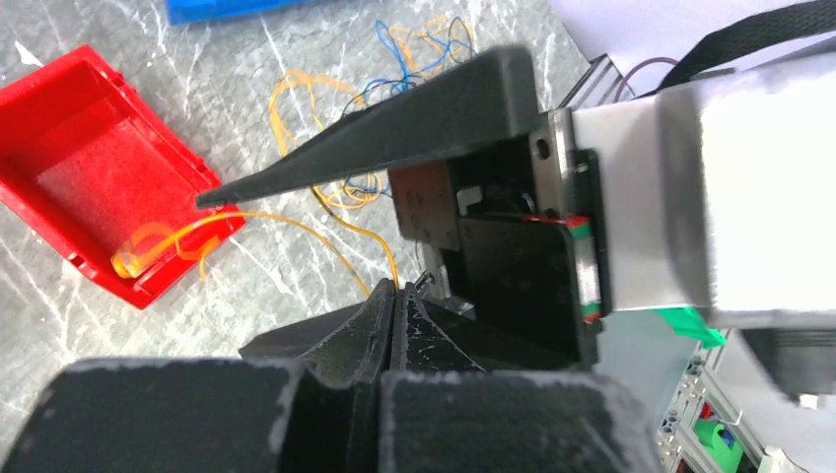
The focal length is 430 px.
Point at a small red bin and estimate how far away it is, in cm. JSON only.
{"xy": [103, 174], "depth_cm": 38.8}
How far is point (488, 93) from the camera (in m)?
0.101
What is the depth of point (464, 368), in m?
0.076
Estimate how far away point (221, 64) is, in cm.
44.4
